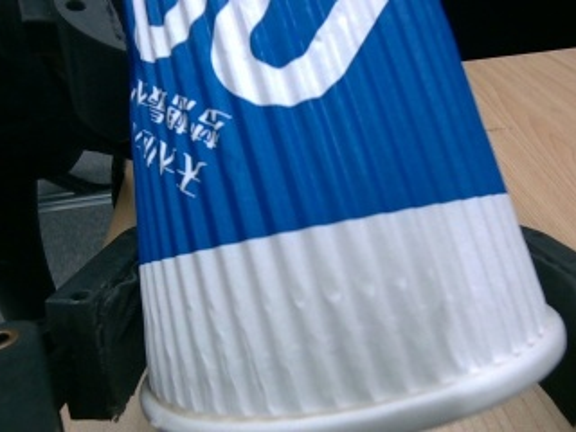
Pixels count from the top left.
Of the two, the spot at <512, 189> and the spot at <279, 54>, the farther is the spot at <512, 189>.
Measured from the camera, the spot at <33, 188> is 372 mm away.
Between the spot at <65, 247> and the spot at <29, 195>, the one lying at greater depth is the spot at <65, 247>.
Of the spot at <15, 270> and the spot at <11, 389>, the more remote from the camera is the spot at <15, 270>.
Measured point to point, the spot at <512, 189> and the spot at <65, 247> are 1181 mm apart.
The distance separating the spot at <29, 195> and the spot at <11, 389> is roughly 388 mm.
